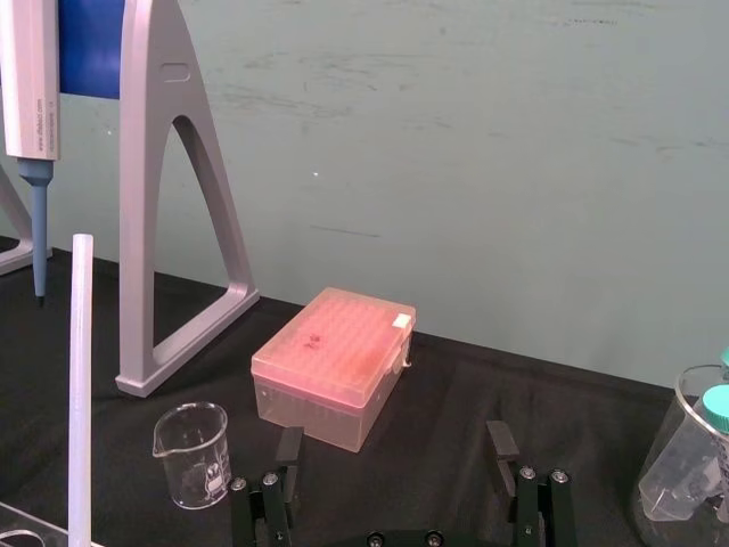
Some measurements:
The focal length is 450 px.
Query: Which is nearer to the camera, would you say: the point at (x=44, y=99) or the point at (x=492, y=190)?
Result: The point at (x=44, y=99).
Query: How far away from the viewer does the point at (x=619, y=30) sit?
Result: Roughly 503 mm.
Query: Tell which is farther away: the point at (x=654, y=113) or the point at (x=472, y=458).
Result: The point at (x=654, y=113).
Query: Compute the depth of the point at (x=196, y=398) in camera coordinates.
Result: Roughly 337 mm.
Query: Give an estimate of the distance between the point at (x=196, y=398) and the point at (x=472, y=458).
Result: Roughly 205 mm.
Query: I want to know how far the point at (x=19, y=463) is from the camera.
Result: Roughly 278 mm.
